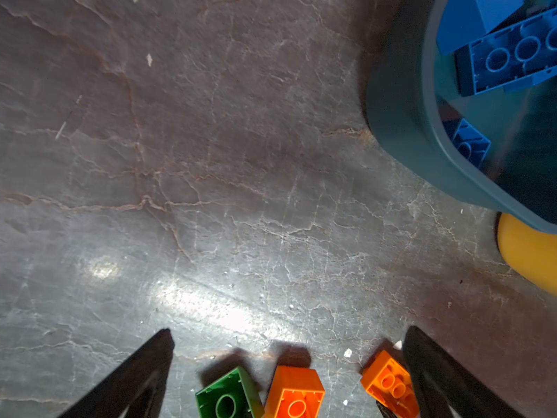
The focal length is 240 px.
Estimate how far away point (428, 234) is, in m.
0.195
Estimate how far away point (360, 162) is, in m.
0.170
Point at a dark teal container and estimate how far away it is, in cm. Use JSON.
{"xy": [549, 176], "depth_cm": 16.5}
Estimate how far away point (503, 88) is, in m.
0.186
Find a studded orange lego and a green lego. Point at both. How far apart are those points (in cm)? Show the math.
Studded orange lego: pixel (296, 395), depth ≈ 16.1 cm
Green lego: pixel (229, 399), depth ≈ 16.0 cm
Gap in the image plane ≈ 4.6 cm
Depth gap = 16.1 - 16.0 = 0.1 cm
Total distance = sqrt(gap in the image plane^2 + depth gap^2) = sqrt(4.6^2 + 0.1^2) = 4.6 cm
